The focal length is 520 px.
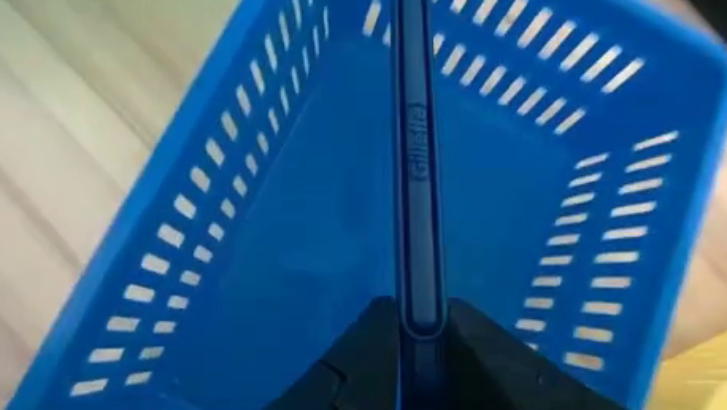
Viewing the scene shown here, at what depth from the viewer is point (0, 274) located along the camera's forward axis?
0.144 metres

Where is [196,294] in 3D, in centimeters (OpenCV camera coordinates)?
(-4.6, 2.5, 14.2)

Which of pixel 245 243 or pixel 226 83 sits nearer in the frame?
pixel 226 83

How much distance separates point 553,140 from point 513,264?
0.142 feet

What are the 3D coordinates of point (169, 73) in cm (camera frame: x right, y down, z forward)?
(-6.0, -4.0, 16.2)

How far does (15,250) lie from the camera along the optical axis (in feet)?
0.478

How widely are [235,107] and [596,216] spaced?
10.2cm

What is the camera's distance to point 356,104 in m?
0.164

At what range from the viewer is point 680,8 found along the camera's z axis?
0.633ft

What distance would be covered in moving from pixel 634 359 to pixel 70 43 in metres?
0.175

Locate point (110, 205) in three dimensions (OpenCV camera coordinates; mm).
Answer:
(-73, 0, 152)

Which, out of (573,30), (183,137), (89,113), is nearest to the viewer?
(183,137)

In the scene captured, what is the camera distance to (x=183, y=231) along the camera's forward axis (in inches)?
4.66

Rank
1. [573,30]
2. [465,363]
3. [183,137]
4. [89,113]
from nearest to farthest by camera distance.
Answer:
[465,363]
[183,137]
[573,30]
[89,113]

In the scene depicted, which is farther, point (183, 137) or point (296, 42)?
point (296, 42)

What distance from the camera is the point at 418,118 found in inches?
4.26

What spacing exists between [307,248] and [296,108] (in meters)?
0.042

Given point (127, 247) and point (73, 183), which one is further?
point (73, 183)

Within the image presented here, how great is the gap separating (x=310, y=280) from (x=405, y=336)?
6.6cm

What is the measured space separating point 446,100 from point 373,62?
26 millimetres

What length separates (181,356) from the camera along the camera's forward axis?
14.3 centimetres

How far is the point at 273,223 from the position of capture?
15.4 cm

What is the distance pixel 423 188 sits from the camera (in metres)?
0.101
